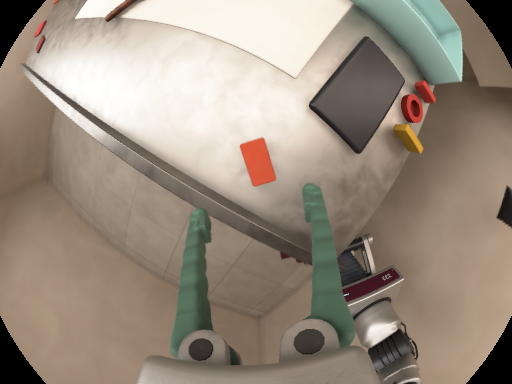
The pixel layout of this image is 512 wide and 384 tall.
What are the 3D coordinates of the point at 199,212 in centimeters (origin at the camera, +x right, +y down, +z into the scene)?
(-5.5, 2.0, 15.9)

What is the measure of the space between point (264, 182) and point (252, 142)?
3.24 inches

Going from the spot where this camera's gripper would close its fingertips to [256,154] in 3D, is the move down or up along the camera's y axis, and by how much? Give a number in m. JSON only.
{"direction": "up", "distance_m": 0.086}

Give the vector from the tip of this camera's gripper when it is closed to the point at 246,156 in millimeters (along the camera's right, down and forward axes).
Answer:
(-17, -83, 150)

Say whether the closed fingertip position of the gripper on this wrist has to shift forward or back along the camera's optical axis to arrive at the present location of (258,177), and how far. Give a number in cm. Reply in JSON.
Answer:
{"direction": "forward", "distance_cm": 16.4}

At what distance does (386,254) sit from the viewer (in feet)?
3.009

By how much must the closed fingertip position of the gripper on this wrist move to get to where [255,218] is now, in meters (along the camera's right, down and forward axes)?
(0.000, 0.041, 0.187)

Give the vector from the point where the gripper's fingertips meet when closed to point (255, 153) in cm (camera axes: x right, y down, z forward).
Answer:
(0.0, -8.8, 14.9)

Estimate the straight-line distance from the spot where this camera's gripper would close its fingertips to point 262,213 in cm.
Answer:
21.2

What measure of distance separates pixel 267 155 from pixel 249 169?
0.044 m

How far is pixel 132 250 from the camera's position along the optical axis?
1.452 m

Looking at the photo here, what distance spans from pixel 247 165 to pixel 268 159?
0.042m

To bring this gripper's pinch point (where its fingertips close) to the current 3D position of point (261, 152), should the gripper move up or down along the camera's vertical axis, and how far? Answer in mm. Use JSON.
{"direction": "up", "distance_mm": 90}

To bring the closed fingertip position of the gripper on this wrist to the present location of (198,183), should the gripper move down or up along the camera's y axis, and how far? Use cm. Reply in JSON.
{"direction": "up", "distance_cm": 3.2}

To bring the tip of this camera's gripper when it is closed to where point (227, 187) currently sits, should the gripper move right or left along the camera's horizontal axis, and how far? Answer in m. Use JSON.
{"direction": "left", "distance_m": 0.060}

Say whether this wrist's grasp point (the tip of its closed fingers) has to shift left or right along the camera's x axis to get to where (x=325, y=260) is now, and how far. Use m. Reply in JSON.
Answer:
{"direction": "right", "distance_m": 0.033}

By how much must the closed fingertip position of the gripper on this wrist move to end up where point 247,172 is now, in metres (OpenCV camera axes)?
(-0.017, -0.055, 0.179)

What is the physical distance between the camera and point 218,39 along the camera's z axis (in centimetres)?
25.3

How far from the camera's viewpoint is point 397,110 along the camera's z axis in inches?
11.84

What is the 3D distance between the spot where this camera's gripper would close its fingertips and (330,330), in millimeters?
141
